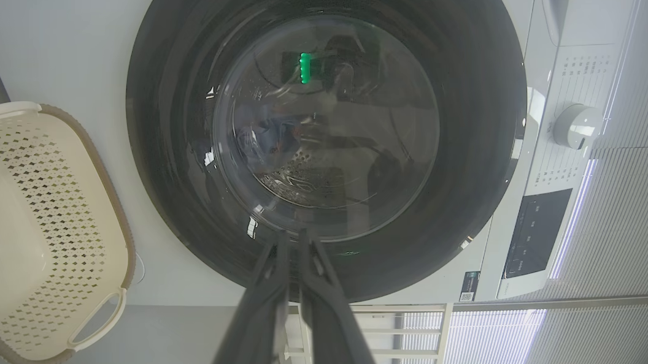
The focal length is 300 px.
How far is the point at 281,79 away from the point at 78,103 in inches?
12.02

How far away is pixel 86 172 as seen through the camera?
0.434 meters

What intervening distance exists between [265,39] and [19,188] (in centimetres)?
44.4

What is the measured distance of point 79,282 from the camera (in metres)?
0.428

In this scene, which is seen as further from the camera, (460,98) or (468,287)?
(468,287)

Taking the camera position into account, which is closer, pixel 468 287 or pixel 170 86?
pixel 170 86

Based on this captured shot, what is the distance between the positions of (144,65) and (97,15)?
103 mm

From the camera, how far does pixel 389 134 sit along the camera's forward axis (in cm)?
44.6

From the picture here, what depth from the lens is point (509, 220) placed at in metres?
0.493

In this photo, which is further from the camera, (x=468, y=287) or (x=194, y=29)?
(x=468, y=287)

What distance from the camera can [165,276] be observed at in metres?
0.509

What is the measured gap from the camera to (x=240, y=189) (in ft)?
1.573

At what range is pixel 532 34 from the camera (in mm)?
409

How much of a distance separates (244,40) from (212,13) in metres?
0.051

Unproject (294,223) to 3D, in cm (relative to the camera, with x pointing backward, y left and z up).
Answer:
(-48.3, 4.8, -6.8)

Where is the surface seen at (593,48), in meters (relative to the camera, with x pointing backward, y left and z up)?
(-0.426, -0.365, 0.182)

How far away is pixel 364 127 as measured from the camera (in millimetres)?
455
